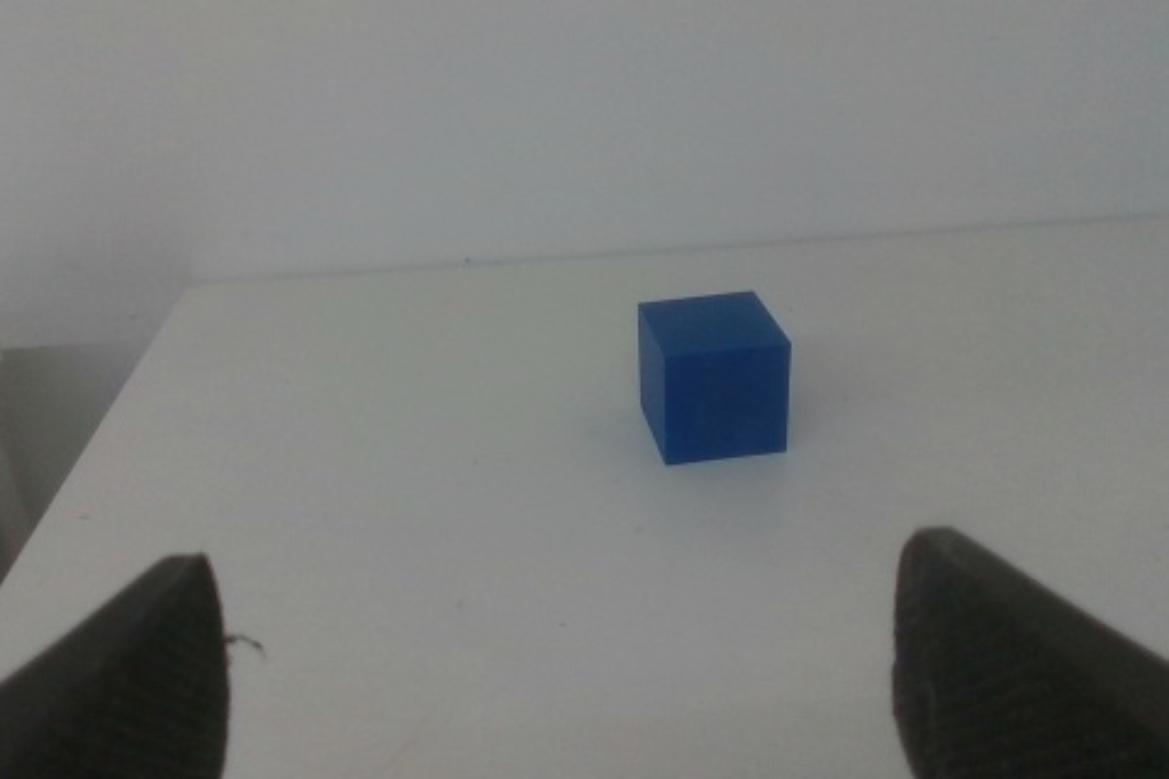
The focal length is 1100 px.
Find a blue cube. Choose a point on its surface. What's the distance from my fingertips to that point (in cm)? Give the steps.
Where the fingertips would meet: at (580, 611), depth ≈ 11.9 cm
Blue cube: at (717, 378), depth ≈ 42.5 cm
Forward = object depth − fingertip depth = 42.5 − 11.9 = 30.6 cm
Right of the fingertips ≈ 6.3 cm
Down from the fingertips ≈ -1.6 cm
Total distance = √(forward² + right² + down²) = √(30.6² + 6.3² + (-1.6)²) = 31.3 cm
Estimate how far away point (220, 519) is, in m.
0.440
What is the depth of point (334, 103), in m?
0.612
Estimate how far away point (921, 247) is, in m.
0.629
